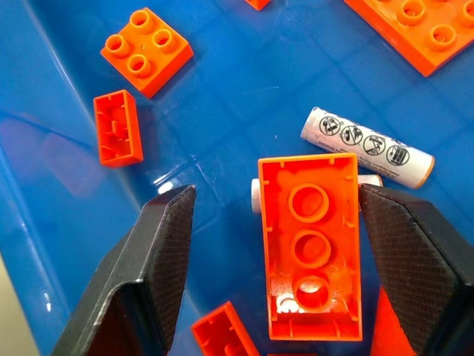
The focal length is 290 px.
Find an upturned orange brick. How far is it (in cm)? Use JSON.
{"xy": [312, 240], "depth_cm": 9.6}
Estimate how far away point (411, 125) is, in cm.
12.4
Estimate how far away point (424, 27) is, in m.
0.120
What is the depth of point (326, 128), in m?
0.119
